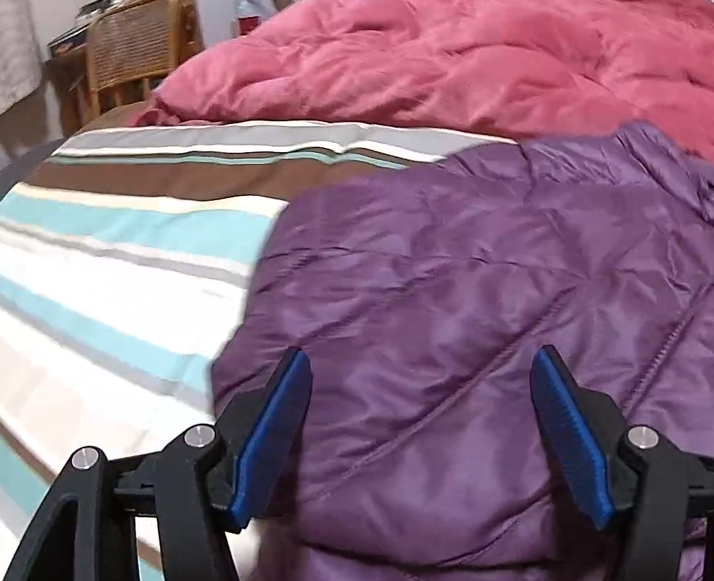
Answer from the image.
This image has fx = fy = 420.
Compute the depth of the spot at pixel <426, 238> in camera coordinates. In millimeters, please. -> About 180 millimeters.
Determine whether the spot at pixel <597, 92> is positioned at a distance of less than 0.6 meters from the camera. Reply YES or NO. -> YES.
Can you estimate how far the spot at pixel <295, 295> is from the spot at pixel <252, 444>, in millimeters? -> About 86 millimeters.
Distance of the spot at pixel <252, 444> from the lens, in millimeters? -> About 83 millimeters.
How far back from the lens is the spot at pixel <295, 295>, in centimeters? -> About 16.3 centimeters.
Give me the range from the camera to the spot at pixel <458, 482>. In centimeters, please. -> About 10.4 centimeters.
